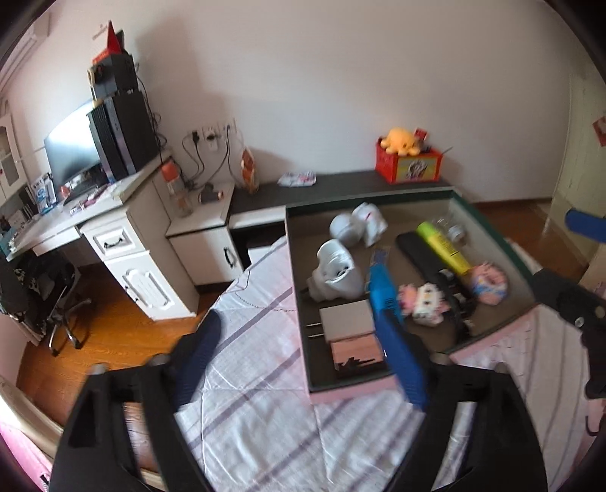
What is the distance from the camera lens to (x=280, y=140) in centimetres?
111.3

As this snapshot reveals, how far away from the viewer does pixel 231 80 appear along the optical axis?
0.871m

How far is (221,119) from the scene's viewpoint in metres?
0.995

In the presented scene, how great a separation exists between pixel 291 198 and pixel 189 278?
0.667 meters

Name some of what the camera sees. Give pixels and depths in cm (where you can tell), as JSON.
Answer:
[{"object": "blue stapler", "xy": [380, 291], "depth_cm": 22.0}, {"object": "pink block donut", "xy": [488, 282], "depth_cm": 21.2}, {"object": "dark green tray", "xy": [299, 302]}, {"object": "desk chair", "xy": [41, 295]}, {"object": "white holder", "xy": [337, 270]}, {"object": "rose-gold tin", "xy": [356, 355], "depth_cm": 16.3}]

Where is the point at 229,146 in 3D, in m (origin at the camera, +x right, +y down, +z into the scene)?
(-0.353, -0.531, 1.092)

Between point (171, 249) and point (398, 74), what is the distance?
1.470m

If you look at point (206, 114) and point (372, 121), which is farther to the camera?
point (372, 121)

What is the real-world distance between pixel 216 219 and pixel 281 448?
931mm

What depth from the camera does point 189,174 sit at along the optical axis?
113.4 cm

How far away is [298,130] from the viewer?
42.81 inches

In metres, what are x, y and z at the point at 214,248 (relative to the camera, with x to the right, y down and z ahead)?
(-0.380, -0.003, 1.020)

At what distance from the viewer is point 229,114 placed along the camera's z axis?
986 millimetres

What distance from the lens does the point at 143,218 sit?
0.773 m

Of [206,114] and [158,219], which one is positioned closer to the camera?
[158,219]

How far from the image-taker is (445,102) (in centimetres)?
98.9

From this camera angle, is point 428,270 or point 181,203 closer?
point 428,270

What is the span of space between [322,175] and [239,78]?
2.256 ft
